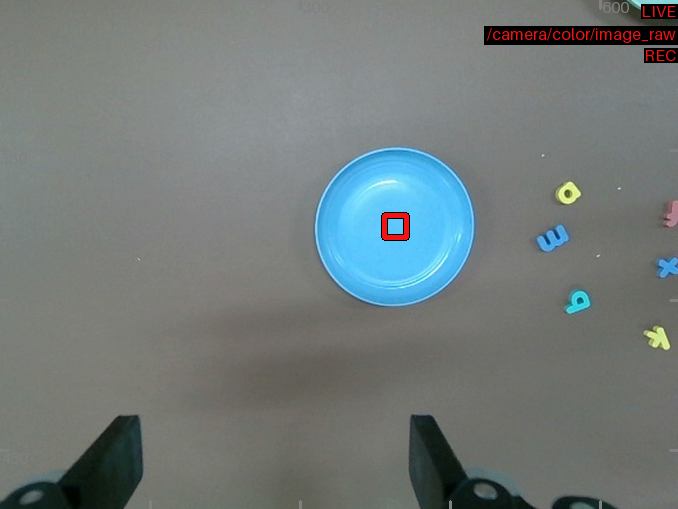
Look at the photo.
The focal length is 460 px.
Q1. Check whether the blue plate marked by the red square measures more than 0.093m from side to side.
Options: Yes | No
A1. Yes

